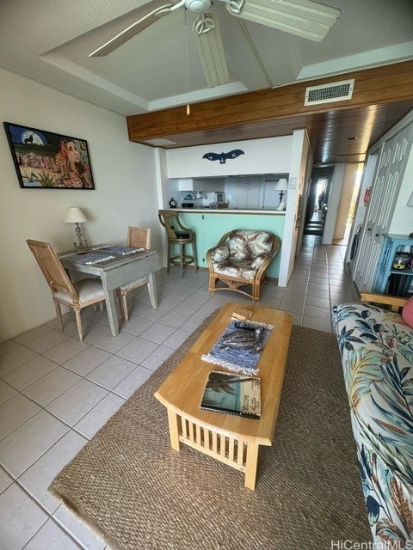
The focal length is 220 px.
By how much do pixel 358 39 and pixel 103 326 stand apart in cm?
341

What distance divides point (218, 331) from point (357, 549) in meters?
1.12

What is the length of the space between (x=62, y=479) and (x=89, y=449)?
0.16m

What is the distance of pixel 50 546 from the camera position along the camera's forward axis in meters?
0.92

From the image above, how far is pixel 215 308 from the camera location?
2.81 m

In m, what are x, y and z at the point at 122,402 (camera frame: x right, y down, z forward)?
(-0.58, 0.89, 1.55)

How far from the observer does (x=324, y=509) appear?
101 cm

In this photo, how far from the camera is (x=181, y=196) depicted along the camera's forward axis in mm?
5203

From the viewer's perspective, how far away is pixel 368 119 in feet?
8.16

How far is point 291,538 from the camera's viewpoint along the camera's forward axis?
93 centimetres

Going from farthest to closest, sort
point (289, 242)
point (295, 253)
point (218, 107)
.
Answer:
point (295, 253) → point (289, 242) → point (218, 107)

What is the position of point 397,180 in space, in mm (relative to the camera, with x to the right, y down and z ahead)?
(1998, -997, 2340)

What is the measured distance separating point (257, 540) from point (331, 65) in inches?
131

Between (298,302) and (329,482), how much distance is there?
207 cm

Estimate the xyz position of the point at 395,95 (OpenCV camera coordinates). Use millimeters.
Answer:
(1647, -1564, 1946)

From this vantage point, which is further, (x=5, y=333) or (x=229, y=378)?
(x=5, y=333)

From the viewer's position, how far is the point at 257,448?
0.96m

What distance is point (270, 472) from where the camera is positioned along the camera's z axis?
3.75 feet

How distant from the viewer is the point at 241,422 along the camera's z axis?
977 mm

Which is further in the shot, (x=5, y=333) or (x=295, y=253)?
(x=295, y=253)

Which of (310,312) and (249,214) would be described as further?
(249,214)

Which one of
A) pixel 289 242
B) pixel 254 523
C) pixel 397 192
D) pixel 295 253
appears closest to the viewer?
pixel 254 523

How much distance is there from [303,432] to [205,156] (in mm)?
3908
